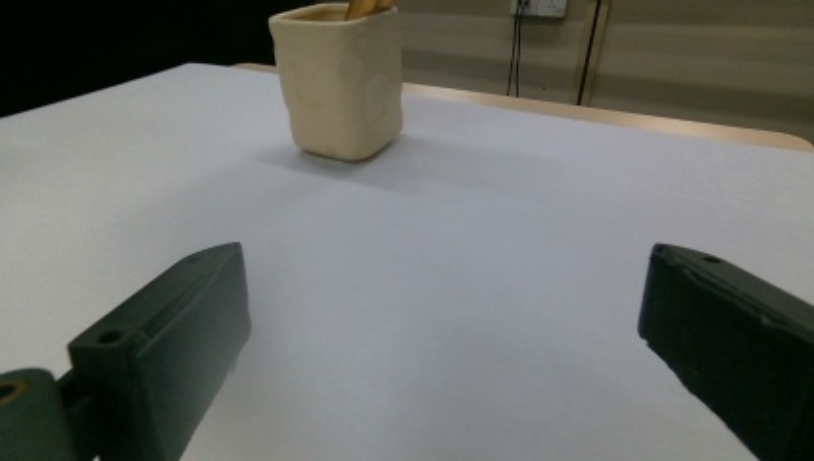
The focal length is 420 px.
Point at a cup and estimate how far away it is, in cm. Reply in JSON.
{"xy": [340, 79], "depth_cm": 30.3}
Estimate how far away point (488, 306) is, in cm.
21.2
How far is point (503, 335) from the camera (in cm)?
19.6
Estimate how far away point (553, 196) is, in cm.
29.3
